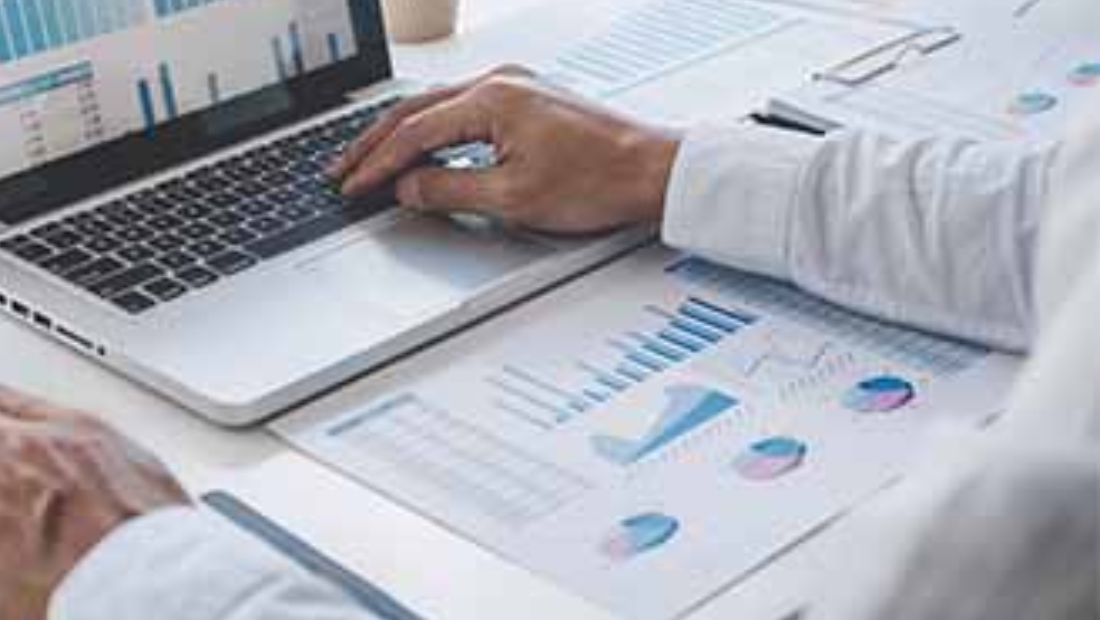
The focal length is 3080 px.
Q: Along the viewing direction, how far away is the laptop located at 155,58?
A: Roughly 4.9 feet.
